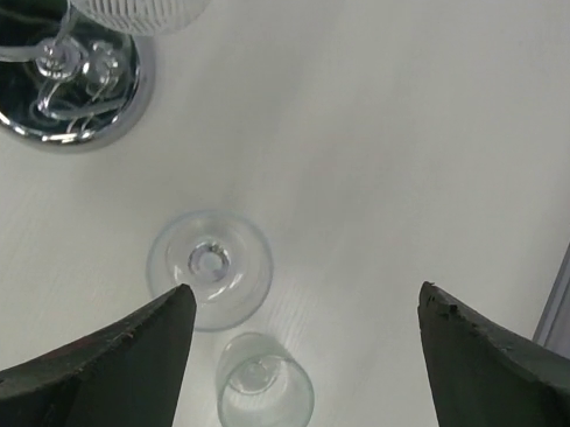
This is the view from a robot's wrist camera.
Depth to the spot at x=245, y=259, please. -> 0.430 meters.
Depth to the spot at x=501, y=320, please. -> 0.470 meters.
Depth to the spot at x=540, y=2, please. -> 0.508 meters.
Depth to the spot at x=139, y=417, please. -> 0.102 meters.
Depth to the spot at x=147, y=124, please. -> 0.425 meters.
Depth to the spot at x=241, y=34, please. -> 0.446 meters.
